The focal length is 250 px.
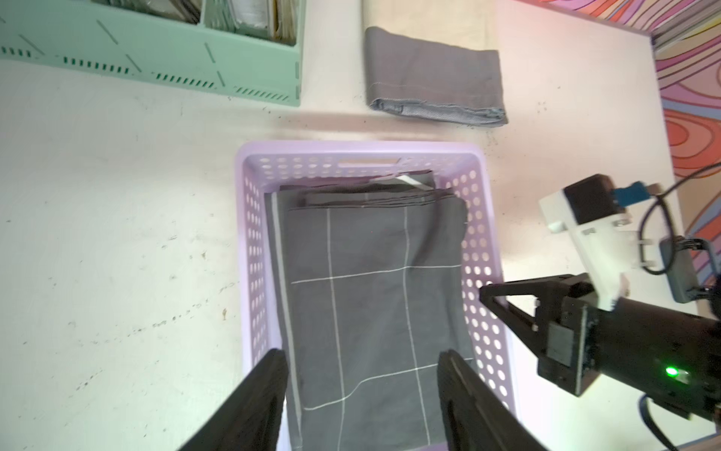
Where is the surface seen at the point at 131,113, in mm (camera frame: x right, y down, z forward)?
(-247, -110, 271)

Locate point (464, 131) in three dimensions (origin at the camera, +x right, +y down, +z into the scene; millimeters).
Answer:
(154, -125, 372)

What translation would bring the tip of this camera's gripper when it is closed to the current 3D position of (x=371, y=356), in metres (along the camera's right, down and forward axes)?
(0.011, 0.078, 0.162)

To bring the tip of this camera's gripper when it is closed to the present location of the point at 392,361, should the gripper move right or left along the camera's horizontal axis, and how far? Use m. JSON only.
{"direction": "right", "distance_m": 0.033}

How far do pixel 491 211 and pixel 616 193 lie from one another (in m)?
0.10

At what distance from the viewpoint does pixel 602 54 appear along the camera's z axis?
0.48 meters

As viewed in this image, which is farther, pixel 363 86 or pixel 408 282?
pixel 363 86

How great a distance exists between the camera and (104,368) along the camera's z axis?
239mm

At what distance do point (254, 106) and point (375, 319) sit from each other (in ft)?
0.89

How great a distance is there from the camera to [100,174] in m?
0.26

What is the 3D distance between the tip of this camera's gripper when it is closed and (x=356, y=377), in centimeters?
18.3

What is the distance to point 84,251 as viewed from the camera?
0.807ft

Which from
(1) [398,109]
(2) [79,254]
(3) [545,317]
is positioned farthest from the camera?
(1) [398,109]

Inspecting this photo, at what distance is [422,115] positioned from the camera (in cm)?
34.5

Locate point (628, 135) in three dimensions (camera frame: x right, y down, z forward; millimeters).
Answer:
(496, -151, 465)

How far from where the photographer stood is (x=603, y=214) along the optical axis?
0.19 metres

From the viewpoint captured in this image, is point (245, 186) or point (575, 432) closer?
point (245, 186)

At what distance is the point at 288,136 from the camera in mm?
309

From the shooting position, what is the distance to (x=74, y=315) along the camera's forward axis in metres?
0.24

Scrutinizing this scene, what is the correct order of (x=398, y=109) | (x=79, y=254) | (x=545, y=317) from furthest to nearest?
(x=398, y=109), (x=79, y=254), (x=545, y=317)

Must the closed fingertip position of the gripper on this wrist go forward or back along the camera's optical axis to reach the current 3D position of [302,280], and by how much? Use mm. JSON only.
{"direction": "forward", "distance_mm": 164}

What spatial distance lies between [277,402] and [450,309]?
0.24 meters

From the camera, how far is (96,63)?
0.26 meters

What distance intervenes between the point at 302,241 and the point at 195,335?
142mm

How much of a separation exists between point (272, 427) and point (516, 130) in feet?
1.52

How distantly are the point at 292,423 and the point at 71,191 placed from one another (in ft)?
1.01

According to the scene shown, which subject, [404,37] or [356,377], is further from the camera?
[404,37]
